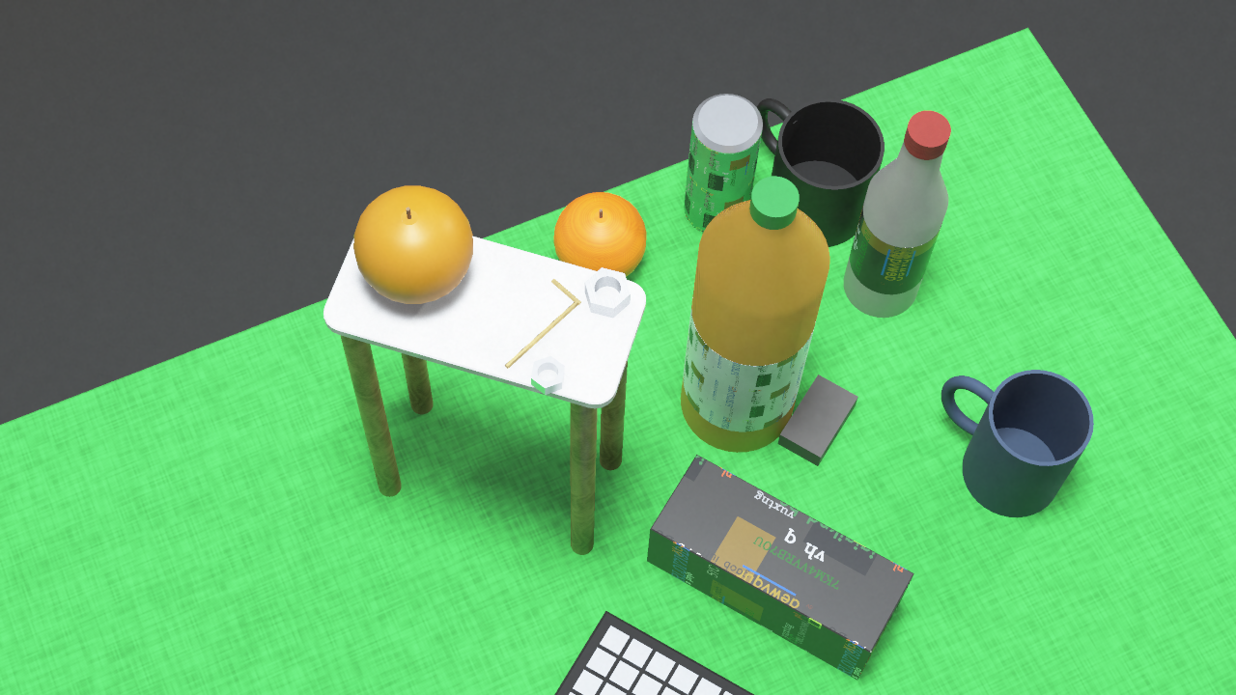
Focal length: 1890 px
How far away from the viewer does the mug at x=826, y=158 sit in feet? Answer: 5.1
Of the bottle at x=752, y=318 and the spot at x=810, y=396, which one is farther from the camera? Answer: spot at x=810, y=396
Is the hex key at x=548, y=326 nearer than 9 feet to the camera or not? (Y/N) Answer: Y
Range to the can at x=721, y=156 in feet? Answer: 4.6
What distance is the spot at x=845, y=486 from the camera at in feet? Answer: 4.7
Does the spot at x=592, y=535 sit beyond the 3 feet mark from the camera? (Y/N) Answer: Y
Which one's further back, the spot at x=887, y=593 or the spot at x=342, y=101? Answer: spot at x=342, y=101
